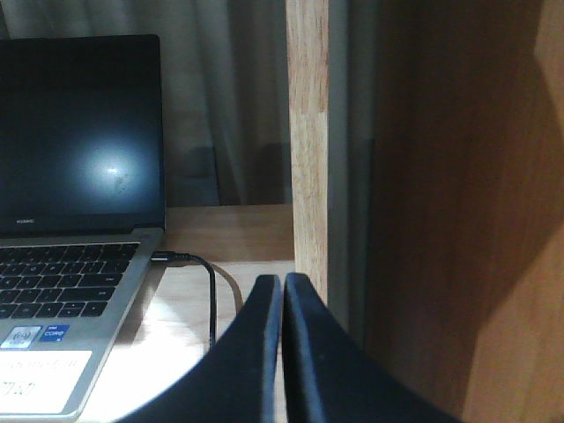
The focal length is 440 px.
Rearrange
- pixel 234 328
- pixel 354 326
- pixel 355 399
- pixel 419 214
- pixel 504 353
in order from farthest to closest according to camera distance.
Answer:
pixel 354 326 → pixel 419 214 → pixel 504 353 → pixel 234 328 → pixel 355 399

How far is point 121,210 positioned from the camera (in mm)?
503

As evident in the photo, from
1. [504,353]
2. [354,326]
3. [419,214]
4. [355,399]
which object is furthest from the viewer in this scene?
[354,326]

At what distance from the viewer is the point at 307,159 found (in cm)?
23.0

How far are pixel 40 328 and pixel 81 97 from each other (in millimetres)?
258

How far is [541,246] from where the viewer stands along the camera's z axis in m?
0.318

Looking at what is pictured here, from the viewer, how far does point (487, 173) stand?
37.5cm

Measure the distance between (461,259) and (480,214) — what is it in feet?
0.205

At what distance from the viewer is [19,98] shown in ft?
1.597

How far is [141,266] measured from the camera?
434 millimetres

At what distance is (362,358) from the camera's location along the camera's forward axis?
0.074 meters

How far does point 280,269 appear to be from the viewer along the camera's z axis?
438mm

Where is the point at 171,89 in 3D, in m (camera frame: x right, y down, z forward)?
(-0.149, -0.144, 0.590)

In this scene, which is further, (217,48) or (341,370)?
(217,48)

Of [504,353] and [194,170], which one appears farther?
[194,170]

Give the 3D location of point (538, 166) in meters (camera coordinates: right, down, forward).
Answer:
(0.182, -0.021, 0.313)

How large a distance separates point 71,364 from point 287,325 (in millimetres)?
291

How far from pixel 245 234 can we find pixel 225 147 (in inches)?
7.15

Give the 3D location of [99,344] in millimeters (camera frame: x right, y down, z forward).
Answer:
(-142, 115, 342)

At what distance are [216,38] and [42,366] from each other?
41.9cm

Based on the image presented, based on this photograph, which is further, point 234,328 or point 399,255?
point 399,255

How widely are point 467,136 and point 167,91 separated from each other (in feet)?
1.255

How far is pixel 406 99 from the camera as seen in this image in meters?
0.548
